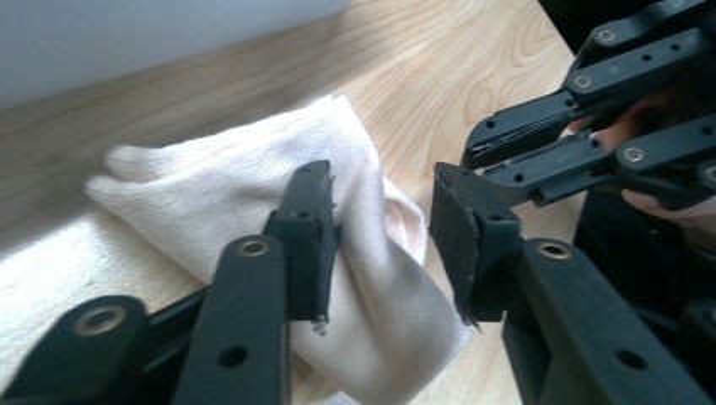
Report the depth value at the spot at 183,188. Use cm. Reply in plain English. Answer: Somewhere near 7.9 cm.
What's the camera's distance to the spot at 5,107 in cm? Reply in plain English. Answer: It's 8.5 cm away.
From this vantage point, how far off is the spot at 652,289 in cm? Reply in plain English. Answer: About 25.9 cm from the camera.
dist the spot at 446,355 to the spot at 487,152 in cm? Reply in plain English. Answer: Looks like 6.8 cm.
